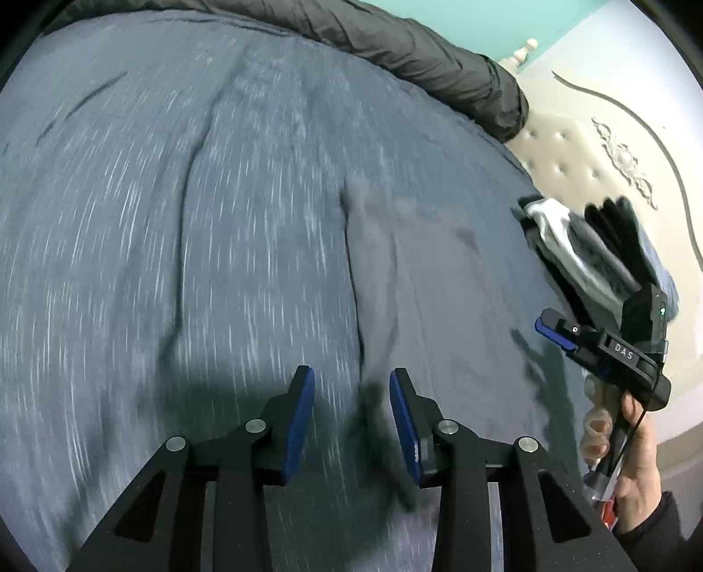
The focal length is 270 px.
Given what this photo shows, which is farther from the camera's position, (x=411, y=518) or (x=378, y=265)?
(x=378, y=265)

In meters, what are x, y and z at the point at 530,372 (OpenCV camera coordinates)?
(0.207, 0.097, 0.254)

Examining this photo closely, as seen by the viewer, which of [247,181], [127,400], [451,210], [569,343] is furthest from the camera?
[451,210]

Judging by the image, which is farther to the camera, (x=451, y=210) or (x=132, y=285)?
(x=451, y=210)

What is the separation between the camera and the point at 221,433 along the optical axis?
0.103 meters

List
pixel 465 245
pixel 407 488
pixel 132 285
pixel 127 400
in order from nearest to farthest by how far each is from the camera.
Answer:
1. pixel 127 400
2. pixel 132 285
3. pixel 407 488
4. pixel 465 245

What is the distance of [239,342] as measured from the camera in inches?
5.00

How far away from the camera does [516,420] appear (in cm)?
20.2

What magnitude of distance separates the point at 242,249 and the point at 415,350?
129mm

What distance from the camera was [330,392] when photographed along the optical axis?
0.460 feet

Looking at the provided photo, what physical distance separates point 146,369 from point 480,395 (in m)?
0.229

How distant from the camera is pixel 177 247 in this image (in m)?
0.123

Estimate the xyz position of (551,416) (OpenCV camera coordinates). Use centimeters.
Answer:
(24.6, 15.5, 23.8)

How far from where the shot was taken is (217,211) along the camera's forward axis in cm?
15.0

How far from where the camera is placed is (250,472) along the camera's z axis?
0.053m

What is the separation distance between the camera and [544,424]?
22.4cm

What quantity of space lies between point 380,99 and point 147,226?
1.622 feet

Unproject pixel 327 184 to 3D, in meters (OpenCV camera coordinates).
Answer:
(-0.019, -0.084, 0.215)

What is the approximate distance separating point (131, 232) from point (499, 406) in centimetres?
29.9

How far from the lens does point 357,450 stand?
13.1 centimetres

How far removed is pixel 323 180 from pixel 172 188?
4.80 inches

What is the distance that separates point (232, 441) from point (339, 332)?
102 mm

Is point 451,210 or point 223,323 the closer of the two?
point 223,323
